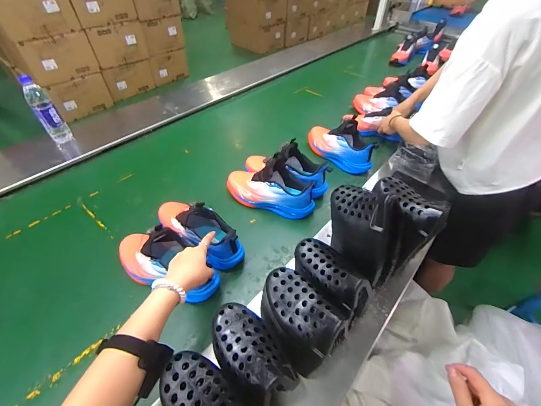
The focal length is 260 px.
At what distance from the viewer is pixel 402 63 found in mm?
1646

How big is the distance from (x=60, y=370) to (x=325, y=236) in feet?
2.037

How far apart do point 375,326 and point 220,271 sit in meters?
0.368

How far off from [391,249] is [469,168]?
0.437 m

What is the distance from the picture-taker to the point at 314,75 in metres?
1.499

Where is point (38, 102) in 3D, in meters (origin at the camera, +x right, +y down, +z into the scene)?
(-0.767, -0.332, 0.871)

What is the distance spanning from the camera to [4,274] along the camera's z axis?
0.642m

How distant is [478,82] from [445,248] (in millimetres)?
943

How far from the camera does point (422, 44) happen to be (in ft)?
5.799

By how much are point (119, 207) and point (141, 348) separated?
0.544m

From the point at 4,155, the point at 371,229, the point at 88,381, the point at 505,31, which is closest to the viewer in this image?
the point at 88,381

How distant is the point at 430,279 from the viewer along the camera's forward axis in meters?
1.136

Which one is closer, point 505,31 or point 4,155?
point 505,31

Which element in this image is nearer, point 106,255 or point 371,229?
point 371,229

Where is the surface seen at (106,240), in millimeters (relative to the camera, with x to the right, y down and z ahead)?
(-438, 101, 705)

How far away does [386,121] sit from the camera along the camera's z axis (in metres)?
0.950

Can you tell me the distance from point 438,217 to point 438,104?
0.347 metres

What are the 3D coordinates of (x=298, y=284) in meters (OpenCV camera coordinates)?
(0.048, 0.141, 0.453)

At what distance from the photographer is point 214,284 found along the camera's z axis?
0.571 meters

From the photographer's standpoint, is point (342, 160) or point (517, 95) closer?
point (517, 95)

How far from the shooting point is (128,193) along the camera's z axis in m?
0.826

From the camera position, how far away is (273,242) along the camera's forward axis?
0.716m

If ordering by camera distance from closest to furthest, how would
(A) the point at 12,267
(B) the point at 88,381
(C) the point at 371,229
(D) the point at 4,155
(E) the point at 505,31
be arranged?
(B) the point at 88,381
(C) the point at 371,229
(E) the point at 505,31
(A) the point at 12,267
(D) the point at 4,155
